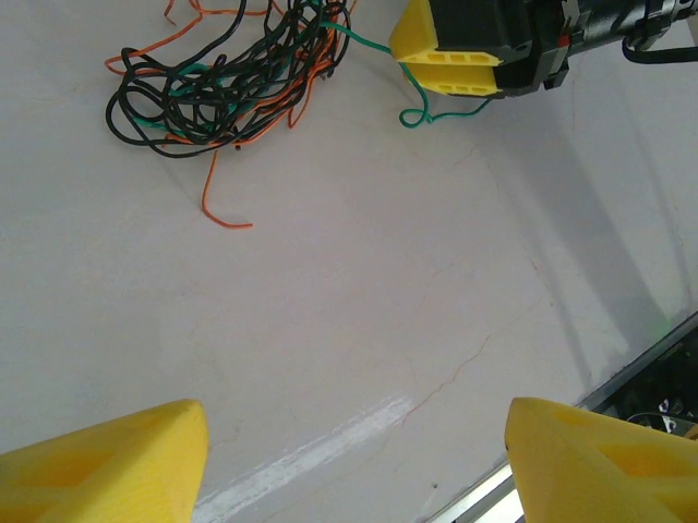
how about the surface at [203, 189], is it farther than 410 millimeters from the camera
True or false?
false
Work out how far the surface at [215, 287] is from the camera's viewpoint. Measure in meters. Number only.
0.235
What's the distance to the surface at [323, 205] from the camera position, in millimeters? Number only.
273
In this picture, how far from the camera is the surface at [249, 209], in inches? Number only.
9.9
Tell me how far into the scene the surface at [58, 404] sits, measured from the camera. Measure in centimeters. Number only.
19.5
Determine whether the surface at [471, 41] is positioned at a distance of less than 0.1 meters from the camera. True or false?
false
